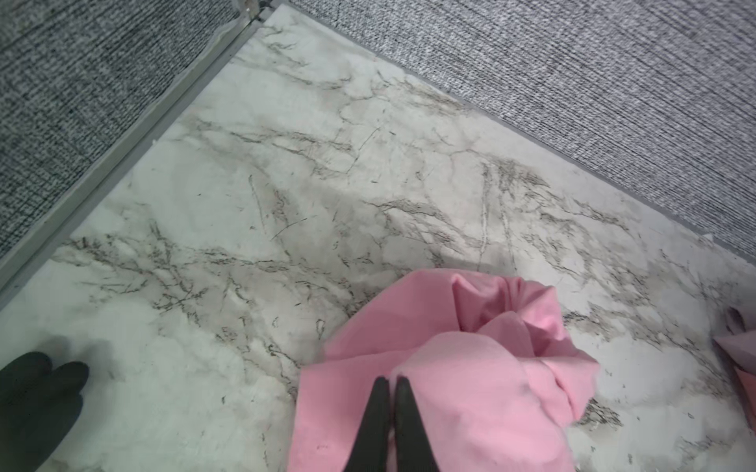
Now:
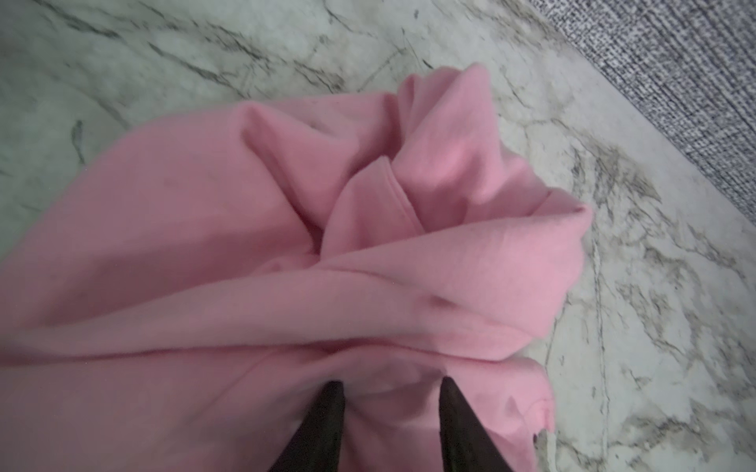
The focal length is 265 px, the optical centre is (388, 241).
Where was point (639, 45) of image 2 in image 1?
[518, 103]
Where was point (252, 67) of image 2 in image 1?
[313, 146]
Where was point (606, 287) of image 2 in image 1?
[514, 235]
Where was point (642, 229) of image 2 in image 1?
[537, 203]
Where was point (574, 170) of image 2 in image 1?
[484, 174]
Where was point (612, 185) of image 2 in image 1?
[511, 180]
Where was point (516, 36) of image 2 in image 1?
[439, 111]
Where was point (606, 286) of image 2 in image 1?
[514, 235]
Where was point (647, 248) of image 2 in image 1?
[542, 213]
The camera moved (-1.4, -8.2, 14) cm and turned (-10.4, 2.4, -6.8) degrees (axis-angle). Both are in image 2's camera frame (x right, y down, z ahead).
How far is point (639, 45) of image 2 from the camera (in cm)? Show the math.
In image 1: (518, 103)
Lens distortion: small, but non-square pixels can throw off triangulation
Depth: about 23.4 cm
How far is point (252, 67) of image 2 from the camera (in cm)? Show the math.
In image 1: (313, 146)
Lens distortion: small, but non-square pixels can throw off triangulation
Depth: about 12.9 cm
